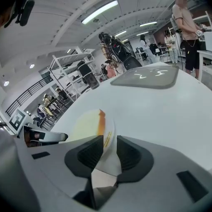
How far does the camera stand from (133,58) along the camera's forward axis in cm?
92.5

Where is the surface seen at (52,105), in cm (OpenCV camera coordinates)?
(-322.4, 0.2, 315.2)

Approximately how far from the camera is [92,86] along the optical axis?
0.53 meters

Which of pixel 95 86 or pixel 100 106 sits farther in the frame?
pixel 95 86

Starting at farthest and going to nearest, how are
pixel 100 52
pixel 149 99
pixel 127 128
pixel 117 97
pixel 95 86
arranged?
pixel 100 52
pixel 95 86
pixel 117 97
pixel 149 99
pixel 127 128

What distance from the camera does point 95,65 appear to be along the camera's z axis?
2894mm

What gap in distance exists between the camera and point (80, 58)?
251.6cm

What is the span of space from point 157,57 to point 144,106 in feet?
12.06

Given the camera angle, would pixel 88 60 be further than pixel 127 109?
Yes

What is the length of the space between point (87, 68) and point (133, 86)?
405mm

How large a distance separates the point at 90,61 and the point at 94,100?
3009mm

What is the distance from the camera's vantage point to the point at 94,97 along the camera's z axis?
0.39 meters

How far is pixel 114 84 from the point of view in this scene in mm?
360

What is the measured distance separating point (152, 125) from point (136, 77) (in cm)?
26.8

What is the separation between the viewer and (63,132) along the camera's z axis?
0.27 metres

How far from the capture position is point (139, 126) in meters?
0.12

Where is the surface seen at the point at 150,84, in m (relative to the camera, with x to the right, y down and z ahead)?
(0.155, -0.074, 0.183)
